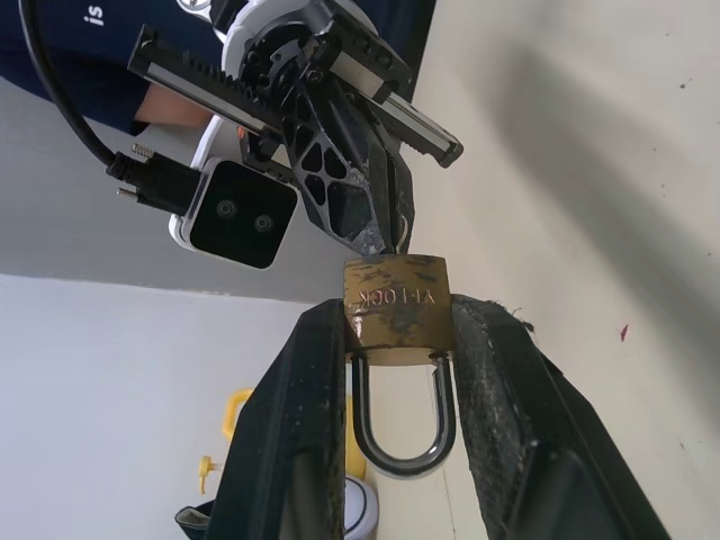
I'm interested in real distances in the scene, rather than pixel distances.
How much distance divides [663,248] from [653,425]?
6.8cm

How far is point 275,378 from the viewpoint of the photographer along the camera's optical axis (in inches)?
2.83

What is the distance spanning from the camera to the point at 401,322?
0.303 ft

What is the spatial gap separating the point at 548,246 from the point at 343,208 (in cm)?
17.0

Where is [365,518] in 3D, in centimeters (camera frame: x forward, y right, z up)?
(49.2, 0.6, -27.5)

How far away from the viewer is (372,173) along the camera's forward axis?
0.110 m

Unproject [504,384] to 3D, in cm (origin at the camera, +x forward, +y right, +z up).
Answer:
(6.6, 2.2, -1.7)

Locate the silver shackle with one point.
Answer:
(402, 420)

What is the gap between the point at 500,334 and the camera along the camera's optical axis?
75 millimetres

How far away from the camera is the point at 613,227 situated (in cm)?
19.8

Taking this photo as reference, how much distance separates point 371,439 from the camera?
91mm

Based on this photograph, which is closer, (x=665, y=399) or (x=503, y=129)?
(x=665, y=399)

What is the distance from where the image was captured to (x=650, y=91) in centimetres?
18.4

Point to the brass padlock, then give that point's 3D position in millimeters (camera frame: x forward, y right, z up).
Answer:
(397, 311), at (94, 8, -8)

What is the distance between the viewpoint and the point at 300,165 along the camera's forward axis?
0.142 metres

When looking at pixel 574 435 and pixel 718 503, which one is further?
pixel 718 503

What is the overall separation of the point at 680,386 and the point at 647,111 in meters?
0.113

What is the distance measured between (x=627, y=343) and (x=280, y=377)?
16.7 centimetres

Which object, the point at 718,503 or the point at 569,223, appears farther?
the point at 569,223
